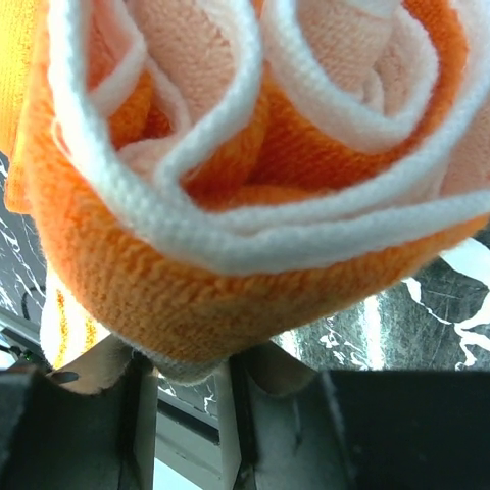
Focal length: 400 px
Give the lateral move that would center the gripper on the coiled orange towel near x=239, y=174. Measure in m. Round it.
Right 0.01 metres.
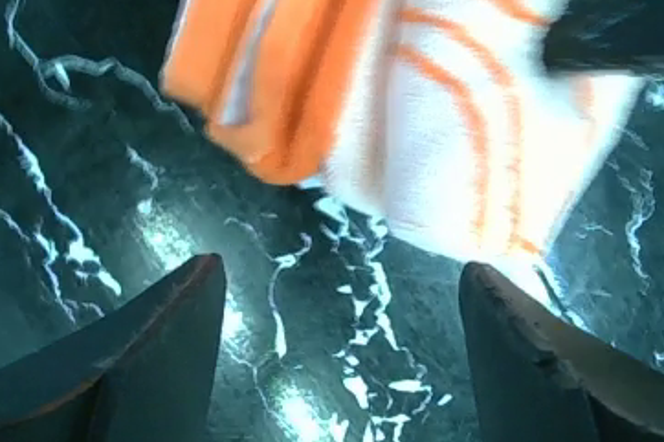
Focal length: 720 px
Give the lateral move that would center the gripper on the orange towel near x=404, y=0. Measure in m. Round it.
Right 0.02 metres.
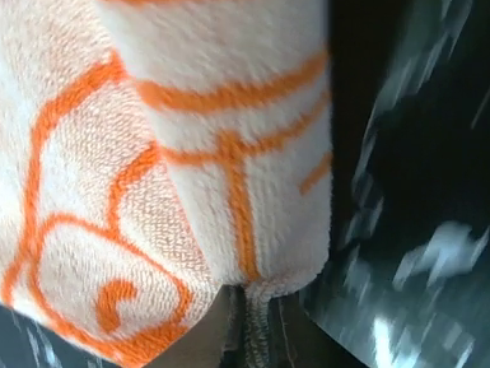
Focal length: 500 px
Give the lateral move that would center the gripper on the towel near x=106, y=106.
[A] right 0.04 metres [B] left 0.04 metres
B
